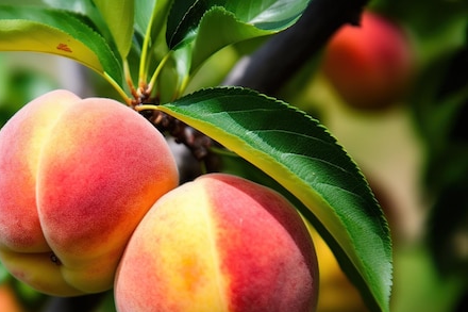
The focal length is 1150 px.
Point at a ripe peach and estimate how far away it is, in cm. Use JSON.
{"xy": [219, 282], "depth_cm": 38.8}
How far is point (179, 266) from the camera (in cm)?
39.0
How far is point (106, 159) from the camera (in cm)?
39.9
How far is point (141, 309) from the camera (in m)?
0.40
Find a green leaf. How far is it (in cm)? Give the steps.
Location: (302, 177)
Endpoints: (215, 89), (391, 275)
Apparent size = sqrt((391 - 215)^2 + (275 - 89)^2) = 256 px
Actual size: about 8.6 cm
Depth = focal length * actual size / apparent size = 1150 * 8.6 / 256 = 38.6 cm
